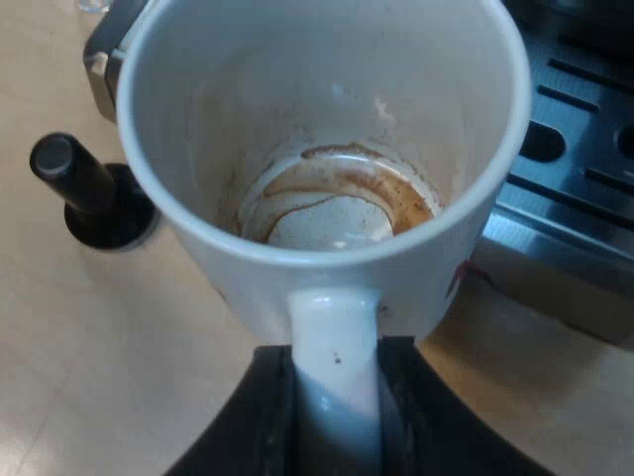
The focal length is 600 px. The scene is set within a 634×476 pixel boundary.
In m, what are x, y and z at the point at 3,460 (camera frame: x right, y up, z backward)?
(-0.160, -0.105, -0.302)

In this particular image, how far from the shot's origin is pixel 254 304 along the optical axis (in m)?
0.128

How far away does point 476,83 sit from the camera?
0.437 feet

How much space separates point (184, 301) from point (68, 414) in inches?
3.09

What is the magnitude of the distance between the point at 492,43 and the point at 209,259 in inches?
2.78

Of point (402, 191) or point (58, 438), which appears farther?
point (58, 438)

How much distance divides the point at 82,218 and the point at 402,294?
0.246 metres

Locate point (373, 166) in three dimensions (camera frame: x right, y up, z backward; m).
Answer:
(0.014, 0.025, -0.181)

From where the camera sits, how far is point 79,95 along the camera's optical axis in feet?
1.215

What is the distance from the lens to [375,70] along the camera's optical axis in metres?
0.158

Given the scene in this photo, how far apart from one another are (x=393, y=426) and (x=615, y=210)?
0.685 ft

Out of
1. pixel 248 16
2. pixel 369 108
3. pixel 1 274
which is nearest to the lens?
pixel 248 16

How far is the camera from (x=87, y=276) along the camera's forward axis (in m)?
0.331

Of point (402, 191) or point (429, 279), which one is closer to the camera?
point (429, 279)

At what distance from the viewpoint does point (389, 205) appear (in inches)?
7.04

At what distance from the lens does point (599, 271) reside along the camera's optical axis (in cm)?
25.5

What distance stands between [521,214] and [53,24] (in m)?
0.315

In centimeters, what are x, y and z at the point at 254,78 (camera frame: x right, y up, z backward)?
(-1.9, 4.4, -15.7)

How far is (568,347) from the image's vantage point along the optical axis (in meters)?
0.300

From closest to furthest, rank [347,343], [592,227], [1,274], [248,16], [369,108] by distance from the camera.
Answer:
[347,343] → [248,16] → [369,108] → [592,227] → [1,274]

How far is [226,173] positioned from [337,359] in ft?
0.256

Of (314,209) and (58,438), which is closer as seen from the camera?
(314,209)

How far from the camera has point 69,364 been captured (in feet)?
1.034
